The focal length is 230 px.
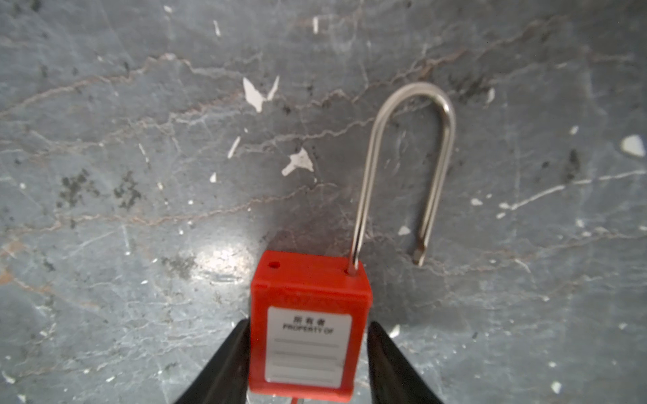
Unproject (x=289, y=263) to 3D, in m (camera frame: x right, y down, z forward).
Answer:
(-0.007, 0.021, 0.082)

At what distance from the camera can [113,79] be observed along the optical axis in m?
0.07

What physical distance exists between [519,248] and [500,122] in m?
0.05

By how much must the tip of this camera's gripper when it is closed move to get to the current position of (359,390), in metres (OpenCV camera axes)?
(0.025, 0.036, 0.017)

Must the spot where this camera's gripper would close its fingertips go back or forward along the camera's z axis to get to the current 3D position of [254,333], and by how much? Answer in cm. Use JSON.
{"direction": "back", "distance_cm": 1.9}

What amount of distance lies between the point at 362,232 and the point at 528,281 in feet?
0.23

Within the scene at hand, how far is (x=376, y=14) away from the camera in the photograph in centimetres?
6.6

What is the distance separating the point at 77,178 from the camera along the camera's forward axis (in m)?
0.08

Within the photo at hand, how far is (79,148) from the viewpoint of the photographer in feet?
0.26

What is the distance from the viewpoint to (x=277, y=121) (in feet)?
0.25

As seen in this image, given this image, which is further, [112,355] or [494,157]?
[112,355]

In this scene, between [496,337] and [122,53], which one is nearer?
[122,53]

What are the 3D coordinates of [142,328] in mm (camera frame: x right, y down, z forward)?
(-75, 53, 103)

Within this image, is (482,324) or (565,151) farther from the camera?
(482,324)

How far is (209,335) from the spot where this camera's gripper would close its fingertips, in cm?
4.6

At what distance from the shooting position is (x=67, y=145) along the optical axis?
7.9 cm

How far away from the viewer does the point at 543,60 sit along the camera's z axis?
0.226ft

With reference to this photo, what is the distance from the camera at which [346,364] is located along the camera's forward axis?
78 mm

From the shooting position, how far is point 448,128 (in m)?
0.07

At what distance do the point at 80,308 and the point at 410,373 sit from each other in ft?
0.44

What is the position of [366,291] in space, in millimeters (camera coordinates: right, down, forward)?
(18, 27, 74)

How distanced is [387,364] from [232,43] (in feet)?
0.34

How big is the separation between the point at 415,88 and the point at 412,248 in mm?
54

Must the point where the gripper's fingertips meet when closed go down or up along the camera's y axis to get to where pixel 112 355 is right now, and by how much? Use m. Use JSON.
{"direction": "down", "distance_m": 0.018}

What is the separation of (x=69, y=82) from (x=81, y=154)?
0.02 metres
